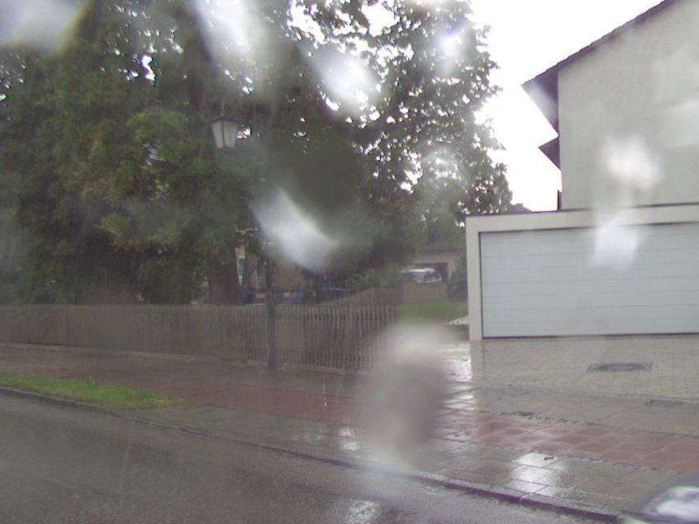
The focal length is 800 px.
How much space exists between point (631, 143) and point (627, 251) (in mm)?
6723

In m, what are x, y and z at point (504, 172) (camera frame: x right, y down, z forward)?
(3.82, -2.13, 19.45)

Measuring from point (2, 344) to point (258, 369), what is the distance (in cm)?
1265

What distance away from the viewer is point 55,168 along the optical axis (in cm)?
2071

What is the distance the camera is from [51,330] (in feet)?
71.8

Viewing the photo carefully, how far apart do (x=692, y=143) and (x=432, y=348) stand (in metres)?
10.1

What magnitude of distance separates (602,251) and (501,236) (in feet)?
7.14

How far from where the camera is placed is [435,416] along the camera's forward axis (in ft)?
29.3

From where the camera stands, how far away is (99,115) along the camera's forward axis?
18.3 meters

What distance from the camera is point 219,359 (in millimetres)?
15912

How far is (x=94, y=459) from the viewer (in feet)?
73.6

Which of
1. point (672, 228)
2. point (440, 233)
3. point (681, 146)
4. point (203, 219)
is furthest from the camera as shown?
point (440, 233)

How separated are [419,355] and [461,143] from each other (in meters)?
6.60

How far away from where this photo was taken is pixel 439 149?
21.4 meters

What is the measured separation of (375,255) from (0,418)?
1143 inches

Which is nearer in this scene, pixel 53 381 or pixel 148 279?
pixel 53 381

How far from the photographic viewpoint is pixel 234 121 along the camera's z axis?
46.1ft

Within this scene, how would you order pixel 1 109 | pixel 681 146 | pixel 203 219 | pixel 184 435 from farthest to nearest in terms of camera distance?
pixel 1 109, pixel 681 146, pixel 203 219, pixel 184 435

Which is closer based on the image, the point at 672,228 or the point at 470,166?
the point at 672,228

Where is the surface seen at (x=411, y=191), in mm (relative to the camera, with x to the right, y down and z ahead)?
(1821, -1958, 23250)

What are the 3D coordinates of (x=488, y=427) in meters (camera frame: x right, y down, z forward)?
(1.45, 1.68, 8.24)

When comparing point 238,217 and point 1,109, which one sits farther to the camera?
point 1,109

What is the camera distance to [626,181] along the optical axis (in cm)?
2140
